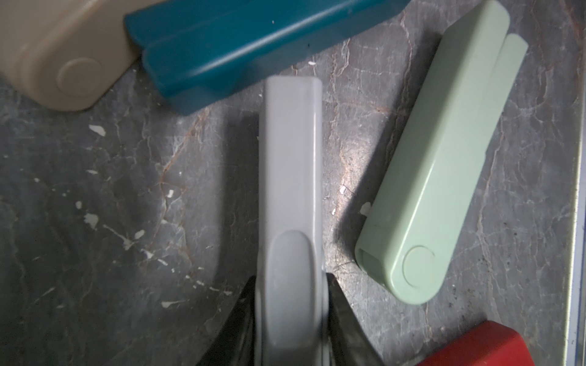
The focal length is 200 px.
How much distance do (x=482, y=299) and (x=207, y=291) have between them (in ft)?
0.517

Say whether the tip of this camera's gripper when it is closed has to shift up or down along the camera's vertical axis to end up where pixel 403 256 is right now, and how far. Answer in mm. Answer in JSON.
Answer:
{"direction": "up", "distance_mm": 19}

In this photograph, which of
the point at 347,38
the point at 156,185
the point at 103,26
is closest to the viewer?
the point at 103,26

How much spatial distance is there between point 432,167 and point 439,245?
31 millimetres

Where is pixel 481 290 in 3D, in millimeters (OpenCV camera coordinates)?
(114, 65, 124)

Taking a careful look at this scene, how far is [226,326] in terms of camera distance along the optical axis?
67mm

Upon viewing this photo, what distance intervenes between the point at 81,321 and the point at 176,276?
0.128 feet

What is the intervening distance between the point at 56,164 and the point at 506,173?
0.240 meters

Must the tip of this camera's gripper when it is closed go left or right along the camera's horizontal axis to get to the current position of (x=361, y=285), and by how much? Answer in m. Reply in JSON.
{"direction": "right", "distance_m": 0.037}

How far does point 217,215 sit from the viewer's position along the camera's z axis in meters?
0.097

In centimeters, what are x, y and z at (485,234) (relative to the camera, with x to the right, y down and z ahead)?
(11.9, 3.4, 12.6)

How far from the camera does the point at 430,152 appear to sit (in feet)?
0.295

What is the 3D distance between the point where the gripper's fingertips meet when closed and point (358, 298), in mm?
39

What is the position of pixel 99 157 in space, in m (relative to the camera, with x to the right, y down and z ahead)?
(-0.084, -0.007, 0.089)

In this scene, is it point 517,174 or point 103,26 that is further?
point 517,174

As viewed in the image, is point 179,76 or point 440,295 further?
point 440,295

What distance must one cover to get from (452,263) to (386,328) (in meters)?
0.053

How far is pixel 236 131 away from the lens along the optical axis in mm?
101

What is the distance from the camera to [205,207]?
9.6cm

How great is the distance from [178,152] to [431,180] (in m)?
0.114

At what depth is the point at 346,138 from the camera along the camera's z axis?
0.112m

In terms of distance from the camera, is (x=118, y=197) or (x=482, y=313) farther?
(x=482, y=313)

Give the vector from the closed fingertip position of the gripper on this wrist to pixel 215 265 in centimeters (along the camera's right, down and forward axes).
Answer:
(-3.6, -1.1, 0.1)

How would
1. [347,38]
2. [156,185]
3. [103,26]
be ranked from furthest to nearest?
[347,38]
[156,185]
[103,26]

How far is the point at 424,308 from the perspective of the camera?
0.381ft

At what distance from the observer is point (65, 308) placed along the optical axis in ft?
0.278

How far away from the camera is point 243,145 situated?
0.333ft
